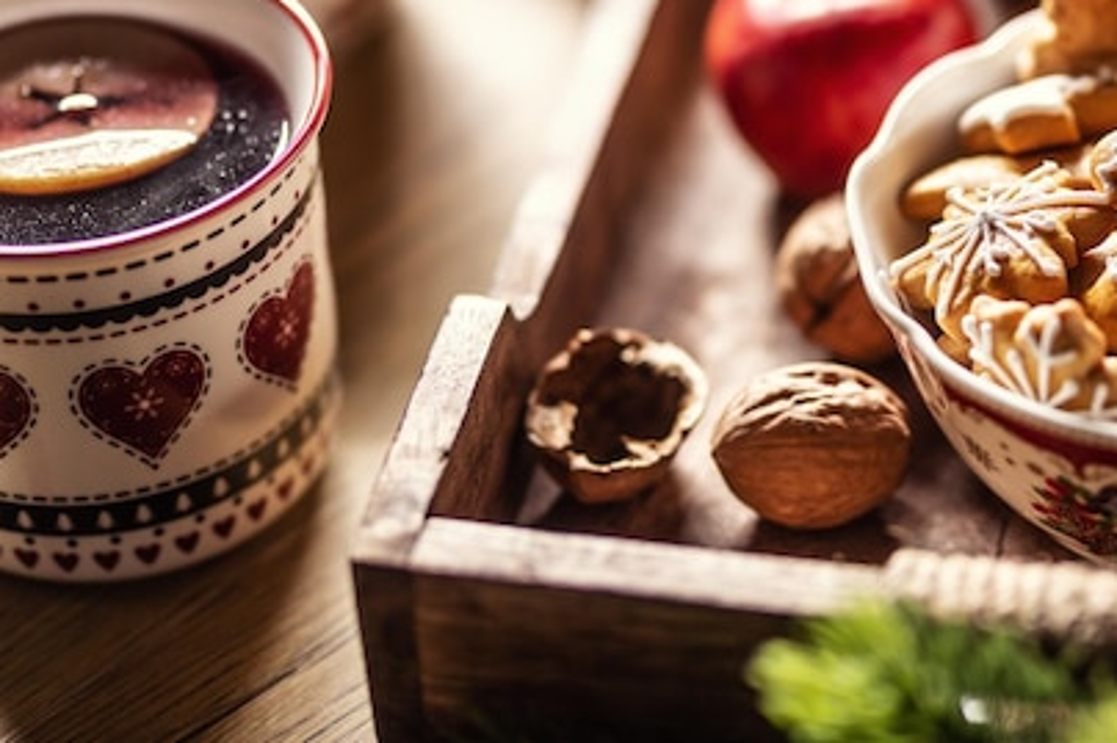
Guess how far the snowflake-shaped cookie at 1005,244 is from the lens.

679 millimeters.

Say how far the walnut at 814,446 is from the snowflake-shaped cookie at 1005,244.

66 millimeters.

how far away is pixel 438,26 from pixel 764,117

125 millimeters.

